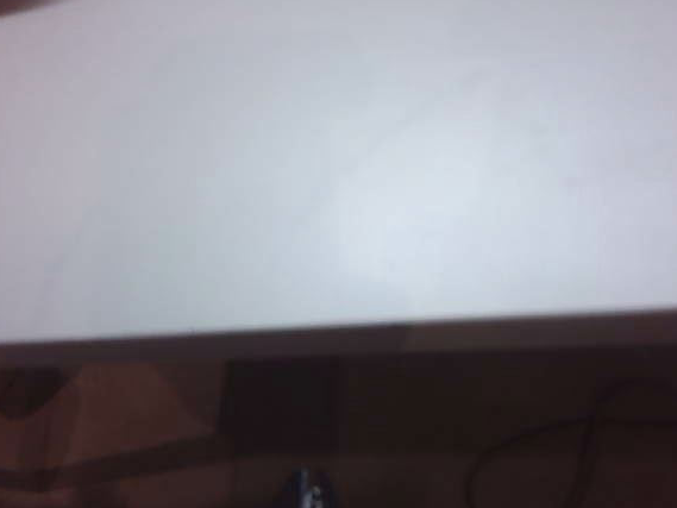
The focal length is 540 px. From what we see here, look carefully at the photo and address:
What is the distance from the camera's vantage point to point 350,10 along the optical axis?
0.215 metres

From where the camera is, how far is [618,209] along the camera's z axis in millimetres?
145

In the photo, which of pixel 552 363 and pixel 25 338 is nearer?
pixel 25 338

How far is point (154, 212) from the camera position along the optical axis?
191 millimetres

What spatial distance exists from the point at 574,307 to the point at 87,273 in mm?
153

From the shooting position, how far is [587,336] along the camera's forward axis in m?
0.144

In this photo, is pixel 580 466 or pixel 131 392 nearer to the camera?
pixel 580 466

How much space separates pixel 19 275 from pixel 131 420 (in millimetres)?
925

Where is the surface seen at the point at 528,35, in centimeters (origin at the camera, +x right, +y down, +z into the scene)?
(6.5, -7.4, 18.4)

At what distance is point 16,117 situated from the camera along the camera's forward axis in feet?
0.789

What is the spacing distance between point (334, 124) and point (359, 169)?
2.3 centimetres

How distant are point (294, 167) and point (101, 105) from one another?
0.099m

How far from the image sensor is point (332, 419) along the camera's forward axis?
912mm

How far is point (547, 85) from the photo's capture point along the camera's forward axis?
6.77 inches

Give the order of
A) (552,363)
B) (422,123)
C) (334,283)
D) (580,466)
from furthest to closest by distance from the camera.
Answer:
(552,363) > (580,466) > (422,123) > (334,283)

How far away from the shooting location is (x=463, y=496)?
80.4cm

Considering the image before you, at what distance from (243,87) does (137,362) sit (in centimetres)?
10.8

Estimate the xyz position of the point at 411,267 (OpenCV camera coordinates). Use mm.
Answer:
(21, 4, 154)

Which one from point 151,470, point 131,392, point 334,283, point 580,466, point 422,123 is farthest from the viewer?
point 131,392

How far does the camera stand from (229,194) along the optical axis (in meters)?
0.186

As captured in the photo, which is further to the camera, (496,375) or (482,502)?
(496,375)

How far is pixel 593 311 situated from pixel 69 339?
0.507ft

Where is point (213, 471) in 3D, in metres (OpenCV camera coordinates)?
(-0.213, 0.373, 0.932)
